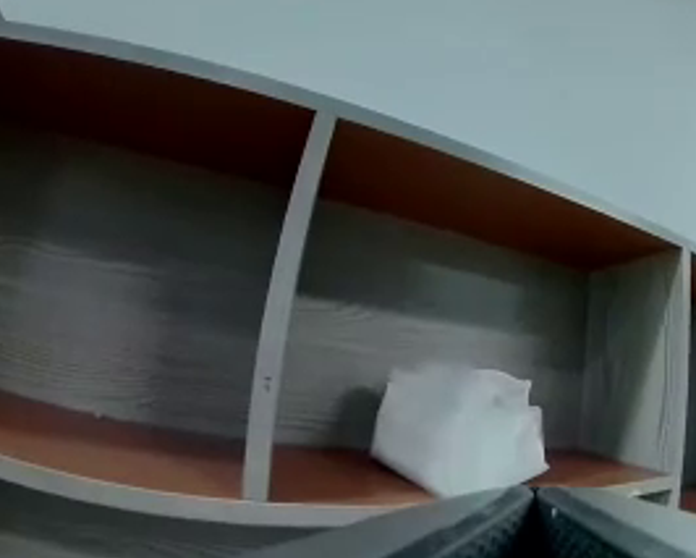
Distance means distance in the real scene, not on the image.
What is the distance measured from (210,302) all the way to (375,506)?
0.198 meters

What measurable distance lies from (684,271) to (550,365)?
16.5cm

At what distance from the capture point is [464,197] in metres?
0.282

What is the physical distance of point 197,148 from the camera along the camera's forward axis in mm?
298

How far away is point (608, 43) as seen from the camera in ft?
1.462

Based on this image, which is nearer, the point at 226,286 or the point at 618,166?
the point at 226,286

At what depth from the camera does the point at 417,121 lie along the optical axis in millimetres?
371

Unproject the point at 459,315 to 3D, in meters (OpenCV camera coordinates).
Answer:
(0.097, 0.033, 0.348)

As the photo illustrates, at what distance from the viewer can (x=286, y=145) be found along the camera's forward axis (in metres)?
0.267

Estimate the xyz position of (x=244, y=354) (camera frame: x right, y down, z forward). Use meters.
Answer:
(-0.080, 0.056, 0.319)

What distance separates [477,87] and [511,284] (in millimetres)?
217

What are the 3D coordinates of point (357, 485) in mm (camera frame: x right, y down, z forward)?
(-1, 119, 222)

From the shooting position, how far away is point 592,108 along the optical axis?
415 millimetres

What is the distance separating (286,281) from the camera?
199 mm

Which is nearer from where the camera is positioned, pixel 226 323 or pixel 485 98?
pixel 226 323

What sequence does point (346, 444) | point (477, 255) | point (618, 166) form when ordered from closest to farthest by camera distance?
point (346, 444) → point (477, 255) → point (618, 166)

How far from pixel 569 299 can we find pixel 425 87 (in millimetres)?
268

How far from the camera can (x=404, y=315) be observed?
0.341 m

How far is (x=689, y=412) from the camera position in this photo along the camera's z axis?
0.363m

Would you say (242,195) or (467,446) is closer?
(467,446)

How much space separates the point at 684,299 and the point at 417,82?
0.330 metres

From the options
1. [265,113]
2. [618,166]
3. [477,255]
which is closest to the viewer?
[265,113]

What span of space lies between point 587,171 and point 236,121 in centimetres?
37.3
